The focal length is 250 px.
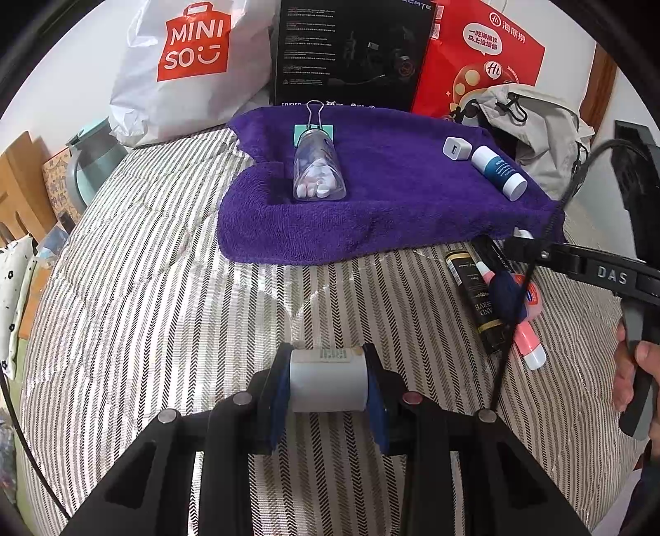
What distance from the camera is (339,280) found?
15.6cm

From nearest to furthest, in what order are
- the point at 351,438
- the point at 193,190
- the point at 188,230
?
the point at 351,438 → the point at 188,230 → the point at 193,190

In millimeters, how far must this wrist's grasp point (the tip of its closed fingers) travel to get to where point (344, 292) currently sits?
39

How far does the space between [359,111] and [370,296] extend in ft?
0.824

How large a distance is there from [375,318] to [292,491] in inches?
4.07

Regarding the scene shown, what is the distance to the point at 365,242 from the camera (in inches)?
6.04

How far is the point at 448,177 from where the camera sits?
9.43 inches

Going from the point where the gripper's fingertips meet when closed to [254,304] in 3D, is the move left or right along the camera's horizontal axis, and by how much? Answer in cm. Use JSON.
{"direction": "left", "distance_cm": 4.1}

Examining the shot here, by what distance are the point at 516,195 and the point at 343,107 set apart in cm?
23.9

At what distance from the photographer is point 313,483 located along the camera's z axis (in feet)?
0.299

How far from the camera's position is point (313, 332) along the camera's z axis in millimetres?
135

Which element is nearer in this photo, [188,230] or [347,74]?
[188,230]

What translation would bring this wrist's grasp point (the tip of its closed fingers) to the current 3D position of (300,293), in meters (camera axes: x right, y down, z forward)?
(-0.015, -0.030, 0.018)

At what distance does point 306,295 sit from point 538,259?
16.4 cm

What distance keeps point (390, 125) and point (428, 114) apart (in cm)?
10.1

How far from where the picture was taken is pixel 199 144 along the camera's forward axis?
0.834ft

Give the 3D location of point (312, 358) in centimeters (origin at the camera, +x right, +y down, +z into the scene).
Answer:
(-0.6, 3.0, 10.1)

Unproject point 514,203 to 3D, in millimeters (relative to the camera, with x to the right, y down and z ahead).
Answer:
(233, -102, 237)

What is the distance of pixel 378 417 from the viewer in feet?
0.244

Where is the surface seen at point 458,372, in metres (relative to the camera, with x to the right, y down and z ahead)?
(0.076, 0.050, 0.127)

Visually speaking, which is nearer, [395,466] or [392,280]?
[395,466]

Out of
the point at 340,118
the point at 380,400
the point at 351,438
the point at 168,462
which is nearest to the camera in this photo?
the point at 168,462

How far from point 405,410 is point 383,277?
0.101 metres

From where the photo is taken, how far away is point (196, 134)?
0.273 meters

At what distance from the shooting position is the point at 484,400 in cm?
11.6

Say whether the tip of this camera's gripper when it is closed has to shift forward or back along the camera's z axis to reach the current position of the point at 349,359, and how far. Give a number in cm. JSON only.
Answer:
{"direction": "back", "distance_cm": 3.0}

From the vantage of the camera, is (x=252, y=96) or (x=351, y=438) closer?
(x=351, y=438)
